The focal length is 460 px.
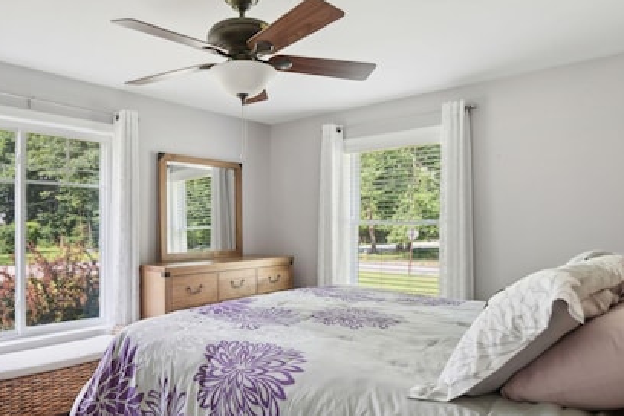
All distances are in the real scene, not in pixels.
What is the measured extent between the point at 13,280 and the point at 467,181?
11.7 ft

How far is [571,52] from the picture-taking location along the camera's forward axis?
3317mm

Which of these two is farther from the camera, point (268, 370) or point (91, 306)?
point (91, 306)

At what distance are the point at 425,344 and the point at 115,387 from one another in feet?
4.32

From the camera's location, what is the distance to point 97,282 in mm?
3604

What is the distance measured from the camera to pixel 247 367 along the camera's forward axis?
1581 mm

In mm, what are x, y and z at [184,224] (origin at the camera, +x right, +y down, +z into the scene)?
(-1222, 155, 4205)

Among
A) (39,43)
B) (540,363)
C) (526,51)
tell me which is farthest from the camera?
(526,51)

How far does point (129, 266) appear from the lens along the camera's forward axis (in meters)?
3.54

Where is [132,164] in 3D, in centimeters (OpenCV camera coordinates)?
(-149, -36, 363)

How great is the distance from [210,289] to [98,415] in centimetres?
205

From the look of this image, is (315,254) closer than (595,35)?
No

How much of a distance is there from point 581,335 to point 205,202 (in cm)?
369

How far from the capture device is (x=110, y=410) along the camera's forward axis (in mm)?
1849

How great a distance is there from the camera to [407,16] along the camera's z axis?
2.62 metres

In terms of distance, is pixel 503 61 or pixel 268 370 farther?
pixel 503 61

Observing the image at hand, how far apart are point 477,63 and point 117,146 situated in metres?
2.80

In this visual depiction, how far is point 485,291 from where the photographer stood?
385 centimetres

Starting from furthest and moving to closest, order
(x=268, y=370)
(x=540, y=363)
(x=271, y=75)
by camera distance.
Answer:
(x=271, y=75) → (x=268, y=370) → (x=540, y=363)

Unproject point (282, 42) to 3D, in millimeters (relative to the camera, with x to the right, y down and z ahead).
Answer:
(-143, -736, 2061)

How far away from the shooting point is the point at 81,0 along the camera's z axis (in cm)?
222

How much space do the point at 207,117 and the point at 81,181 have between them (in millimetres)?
1435

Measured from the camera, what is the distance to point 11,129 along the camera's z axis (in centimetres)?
310
